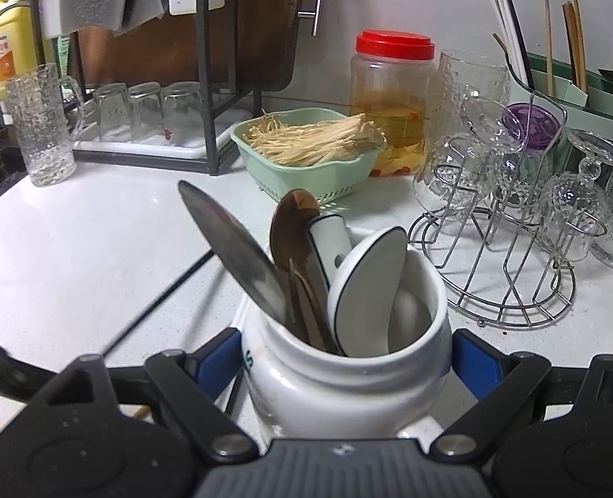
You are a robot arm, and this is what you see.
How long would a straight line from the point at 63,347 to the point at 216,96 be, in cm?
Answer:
Roughly 30.8 cm
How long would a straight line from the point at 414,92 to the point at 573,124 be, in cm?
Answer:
Roughly 18.1 cm
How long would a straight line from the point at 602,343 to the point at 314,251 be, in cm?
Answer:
Roughly 28.2 cm
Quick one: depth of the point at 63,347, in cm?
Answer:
Roughly 24.6 cm
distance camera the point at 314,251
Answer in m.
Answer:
Roughly 0.129 m
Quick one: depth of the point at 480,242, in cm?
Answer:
Roughly 34.3 cm
